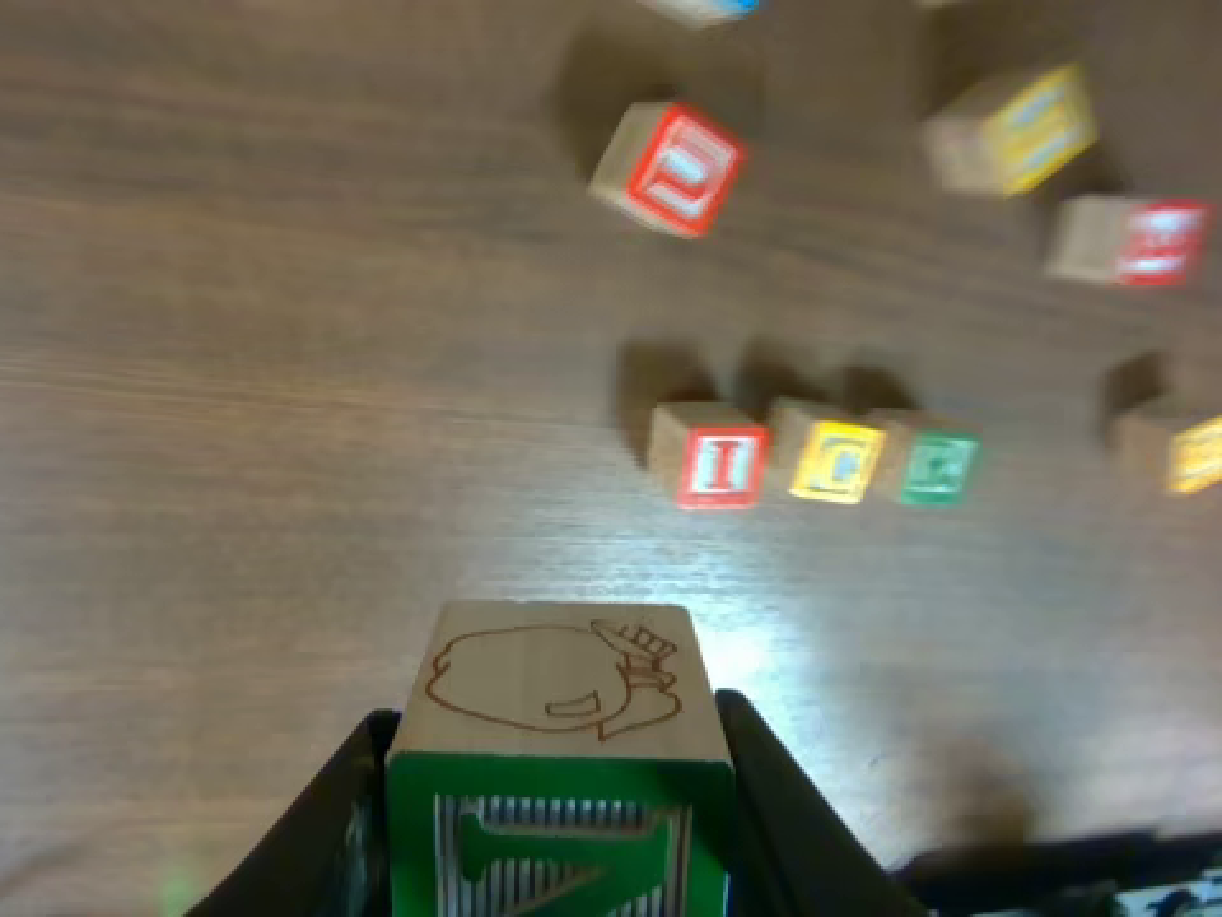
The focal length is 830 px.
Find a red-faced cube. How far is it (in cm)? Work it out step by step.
Location: (706, 441)
Opposite edges: (647, 455), (762, 455)
Span in the image = 762 − 647 = 115 px
Physical span ≈ 4.1 cm
Depth = focal length × physical span ÷ span in the image = 830 × 4.1 ÷ 115 = 29.6 cm
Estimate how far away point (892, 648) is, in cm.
38.9
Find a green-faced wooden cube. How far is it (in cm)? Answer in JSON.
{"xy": [933, 449], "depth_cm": 31.0}
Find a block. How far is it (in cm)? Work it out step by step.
Location: (561, 765)
Opposite edges: (388, 759), (729, 759)
Span in the image = 729 − 388 = 341 px
Physical span ≈ 3.1 cm
Depth = focal length × physical span ÷ span in the image = 830 × 3.1 ÷ 341 = 7.5 cm
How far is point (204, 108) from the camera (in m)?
0.230
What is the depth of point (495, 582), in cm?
31.4
